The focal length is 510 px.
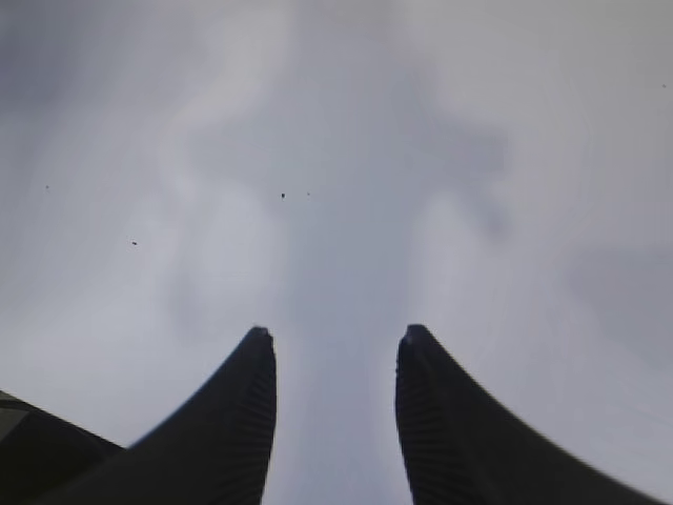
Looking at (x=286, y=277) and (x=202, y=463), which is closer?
(x=202, y=463)

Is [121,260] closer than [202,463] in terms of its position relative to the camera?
No

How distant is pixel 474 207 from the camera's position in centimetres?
26.4

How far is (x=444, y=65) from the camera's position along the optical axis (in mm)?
265

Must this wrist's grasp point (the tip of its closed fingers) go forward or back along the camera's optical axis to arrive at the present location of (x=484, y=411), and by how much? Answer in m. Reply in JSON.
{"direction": "back", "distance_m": 0.040}

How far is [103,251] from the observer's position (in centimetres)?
27.9

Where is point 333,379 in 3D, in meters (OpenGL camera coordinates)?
(-0.003, -0.077, -0.269)

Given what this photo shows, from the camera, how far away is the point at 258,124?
0.272 m

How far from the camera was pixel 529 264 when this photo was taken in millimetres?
262

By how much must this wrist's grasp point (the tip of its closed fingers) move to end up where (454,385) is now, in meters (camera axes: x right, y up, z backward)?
(0.021, -0.001, 0.032)

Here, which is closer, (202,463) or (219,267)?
(202,463)

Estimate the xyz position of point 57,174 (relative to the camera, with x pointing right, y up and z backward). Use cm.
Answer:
(-15.2, 3.1, -28.1)

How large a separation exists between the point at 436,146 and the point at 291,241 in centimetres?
9.0

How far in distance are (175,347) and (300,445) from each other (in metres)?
0.084

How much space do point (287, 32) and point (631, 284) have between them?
0.710 feet

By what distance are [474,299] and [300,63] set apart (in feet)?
0.498

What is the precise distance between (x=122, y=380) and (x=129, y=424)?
0.078 feet

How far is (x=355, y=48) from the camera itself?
26.9 cm

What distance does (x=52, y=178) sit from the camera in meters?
0.281

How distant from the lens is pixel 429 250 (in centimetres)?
26.5

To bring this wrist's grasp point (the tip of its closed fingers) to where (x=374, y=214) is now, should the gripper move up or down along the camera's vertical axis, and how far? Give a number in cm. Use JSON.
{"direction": "up", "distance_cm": 3.5}

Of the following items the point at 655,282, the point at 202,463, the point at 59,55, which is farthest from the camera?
the point at 59,55

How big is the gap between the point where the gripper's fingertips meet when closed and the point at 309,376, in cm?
15.8

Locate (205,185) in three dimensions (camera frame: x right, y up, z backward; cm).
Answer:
(-7.1, 2.5, -27.5)

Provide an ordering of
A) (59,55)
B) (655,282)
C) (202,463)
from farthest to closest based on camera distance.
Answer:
1. (59,55)
2. (655,282)
3. (202,463)

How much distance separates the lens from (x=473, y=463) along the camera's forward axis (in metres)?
0.067

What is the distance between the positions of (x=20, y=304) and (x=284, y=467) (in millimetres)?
168
